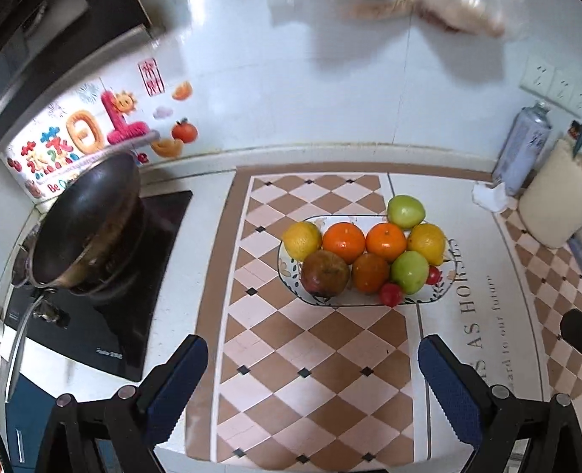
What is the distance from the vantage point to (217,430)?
0.27 meters

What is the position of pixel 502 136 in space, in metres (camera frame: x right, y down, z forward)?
(0.478, -0.250, 0.421)

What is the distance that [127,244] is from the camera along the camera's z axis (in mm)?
384

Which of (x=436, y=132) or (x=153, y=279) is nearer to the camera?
(x=153, y=279)

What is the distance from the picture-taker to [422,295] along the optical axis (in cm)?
33.1

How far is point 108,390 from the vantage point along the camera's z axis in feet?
0.99

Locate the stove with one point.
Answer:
(97,312)

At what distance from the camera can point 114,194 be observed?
17.50 inches

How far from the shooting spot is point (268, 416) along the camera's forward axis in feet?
0.90

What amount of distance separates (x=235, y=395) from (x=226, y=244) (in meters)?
0.25

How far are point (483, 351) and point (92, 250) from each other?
593 mm

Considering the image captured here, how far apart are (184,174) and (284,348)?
1.528 feet

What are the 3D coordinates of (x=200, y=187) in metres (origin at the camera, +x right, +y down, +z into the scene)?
(-0.203, -0.111, 0.553)

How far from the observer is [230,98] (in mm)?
444

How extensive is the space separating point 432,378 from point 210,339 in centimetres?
32.9

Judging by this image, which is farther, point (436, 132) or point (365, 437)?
point (436, 132)

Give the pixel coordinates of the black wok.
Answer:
[86,213]

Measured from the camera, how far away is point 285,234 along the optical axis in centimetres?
37.6

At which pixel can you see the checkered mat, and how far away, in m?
(310,397), 0.286 m

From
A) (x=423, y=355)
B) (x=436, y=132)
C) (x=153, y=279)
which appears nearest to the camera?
(x=423, y=355)
